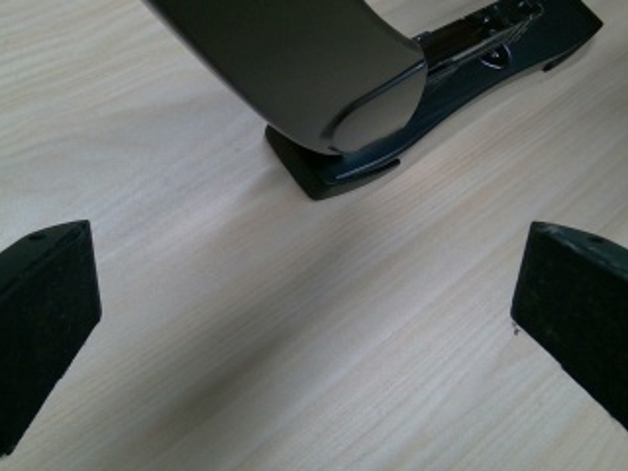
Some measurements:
range to pixel (222,205) (m) = 0.19
measured depth of pixel (328,87) (m) = 0.11
pixel (159,63) depth from viewpoint (m) = 0.20
pixel (464,348) range from camera (m) = 0.19
Euclidean pixel (328,87)–pixel (30,242) (m) = 0.08
